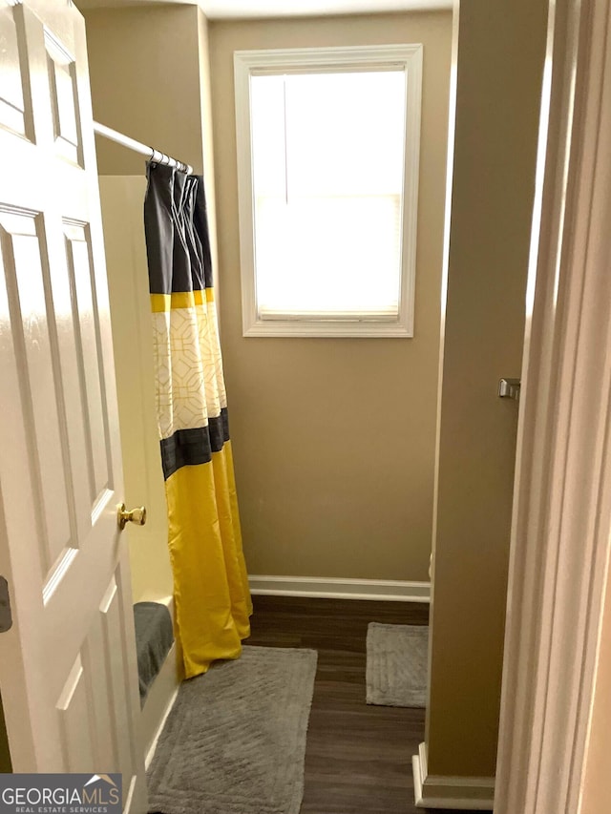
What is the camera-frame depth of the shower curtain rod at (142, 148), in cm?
193.7
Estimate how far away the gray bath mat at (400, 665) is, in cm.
257.2
